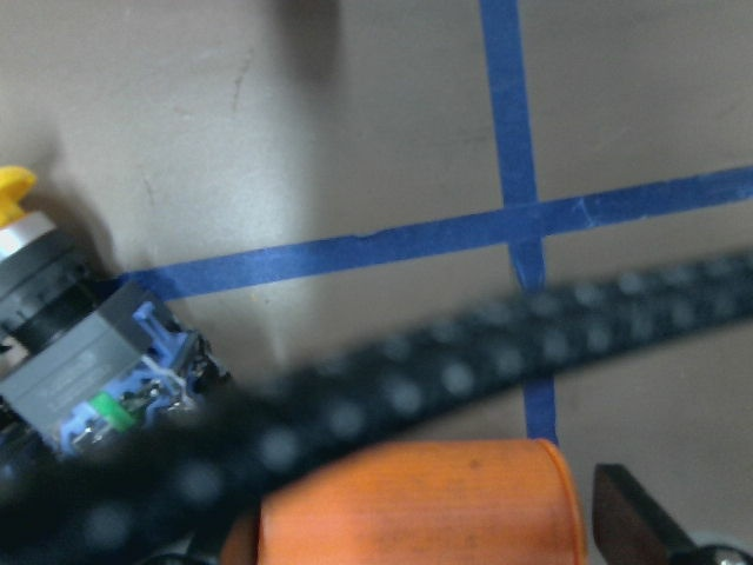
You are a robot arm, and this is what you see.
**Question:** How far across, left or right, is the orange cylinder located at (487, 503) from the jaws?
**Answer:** For the orange cylinder located at (487, 503): 1.5 cm right.

